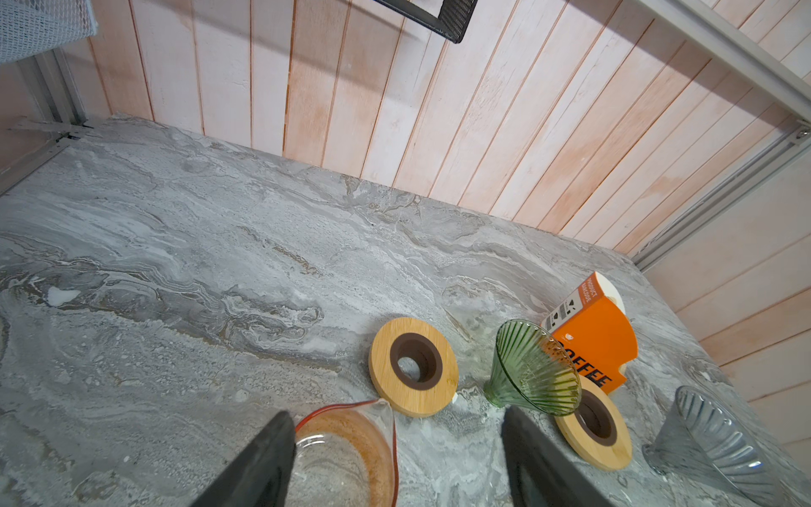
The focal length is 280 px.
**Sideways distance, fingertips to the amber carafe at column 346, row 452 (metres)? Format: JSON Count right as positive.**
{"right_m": -0.043}

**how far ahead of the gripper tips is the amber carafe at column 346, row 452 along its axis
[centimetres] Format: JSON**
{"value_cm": 9.3}

